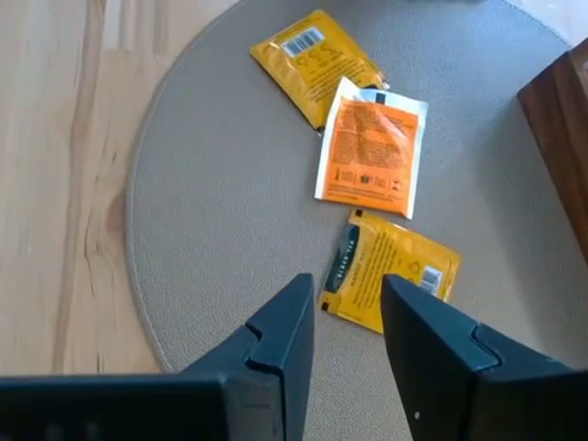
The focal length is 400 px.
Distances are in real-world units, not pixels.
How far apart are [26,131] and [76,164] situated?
0.114 ft

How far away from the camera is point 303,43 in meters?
0.266

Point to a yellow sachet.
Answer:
(392, 266)

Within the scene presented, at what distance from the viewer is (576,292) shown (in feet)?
0.815

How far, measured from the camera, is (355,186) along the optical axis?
244mm

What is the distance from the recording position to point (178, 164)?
23.7cm

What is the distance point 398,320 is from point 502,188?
21.5 centimetres

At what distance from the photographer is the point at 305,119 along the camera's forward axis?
0.836 feet

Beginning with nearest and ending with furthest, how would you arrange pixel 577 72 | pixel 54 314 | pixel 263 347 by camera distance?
pixel 263 347 < pixel 54 314 < pixel 577 72

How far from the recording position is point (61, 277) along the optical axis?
0.703 ft

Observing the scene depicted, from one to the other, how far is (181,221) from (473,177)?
18.9 centimetres

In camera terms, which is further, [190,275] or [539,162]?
[539,162]

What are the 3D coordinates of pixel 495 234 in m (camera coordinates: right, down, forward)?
(0.132, 0.009, 0.251)

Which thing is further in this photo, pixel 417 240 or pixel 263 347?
pixel 417 240

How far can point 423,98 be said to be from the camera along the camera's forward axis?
0.890 ft

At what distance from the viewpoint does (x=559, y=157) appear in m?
0.260

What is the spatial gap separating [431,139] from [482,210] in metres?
0.058

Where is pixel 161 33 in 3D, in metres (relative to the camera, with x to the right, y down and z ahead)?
(-0.085, -0.121, 0.259)
